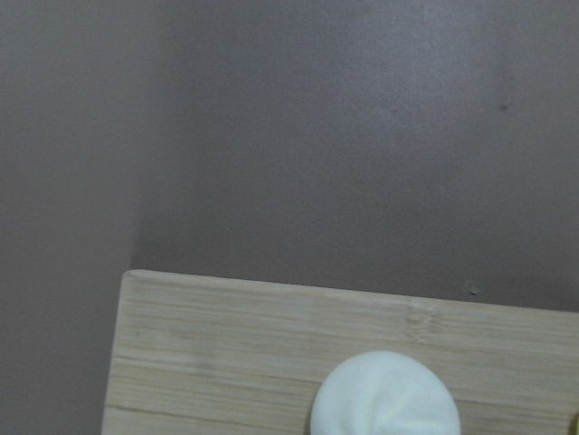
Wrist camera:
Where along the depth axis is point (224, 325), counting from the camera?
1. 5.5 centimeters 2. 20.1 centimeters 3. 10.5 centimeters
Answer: 2
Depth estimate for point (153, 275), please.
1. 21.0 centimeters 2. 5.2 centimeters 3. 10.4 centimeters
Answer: 1
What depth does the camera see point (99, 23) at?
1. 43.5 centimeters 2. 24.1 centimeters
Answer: 2
